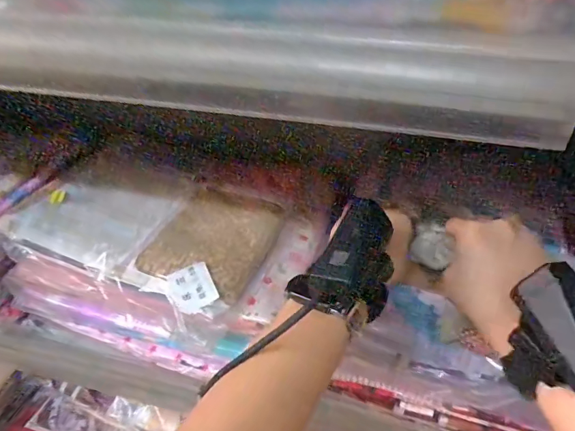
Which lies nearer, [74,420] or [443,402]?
[443,402]

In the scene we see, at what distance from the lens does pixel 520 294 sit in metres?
0.237

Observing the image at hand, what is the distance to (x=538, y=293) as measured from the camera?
22.5cm

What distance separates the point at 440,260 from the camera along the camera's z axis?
33.0 centimetres

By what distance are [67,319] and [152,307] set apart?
17.4cm

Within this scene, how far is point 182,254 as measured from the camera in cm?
45.0

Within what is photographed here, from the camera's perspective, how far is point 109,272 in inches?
17.88

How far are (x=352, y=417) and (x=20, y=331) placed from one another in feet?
1.462

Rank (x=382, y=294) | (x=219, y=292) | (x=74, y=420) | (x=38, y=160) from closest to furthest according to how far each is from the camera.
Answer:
(x=382, y=294)
(x=219, y=292)
(x=38, y=160)
(x=74, y=420)

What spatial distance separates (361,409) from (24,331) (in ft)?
1.480

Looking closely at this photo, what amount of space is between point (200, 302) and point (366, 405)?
0.209 meters

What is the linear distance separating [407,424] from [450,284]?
201 mm

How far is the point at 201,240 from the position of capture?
457 mm

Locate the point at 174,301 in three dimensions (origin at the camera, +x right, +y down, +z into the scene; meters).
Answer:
(-0.110, 0.085, 0.411)

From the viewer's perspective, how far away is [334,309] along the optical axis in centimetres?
26.1

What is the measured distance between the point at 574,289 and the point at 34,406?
0.748 metres

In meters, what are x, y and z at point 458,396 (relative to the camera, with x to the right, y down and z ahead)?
(0.178, 0.188, 0.417)

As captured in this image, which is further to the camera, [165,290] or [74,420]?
[74,420]

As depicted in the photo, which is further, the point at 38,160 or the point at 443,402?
the point at 38,160

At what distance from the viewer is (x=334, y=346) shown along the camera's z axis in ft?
0.832

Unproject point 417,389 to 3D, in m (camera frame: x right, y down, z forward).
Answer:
(0.138, 0.184, 0.427)

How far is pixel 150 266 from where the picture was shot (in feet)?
1.479

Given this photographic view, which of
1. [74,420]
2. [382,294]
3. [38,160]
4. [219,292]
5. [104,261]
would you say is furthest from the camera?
[74,420]
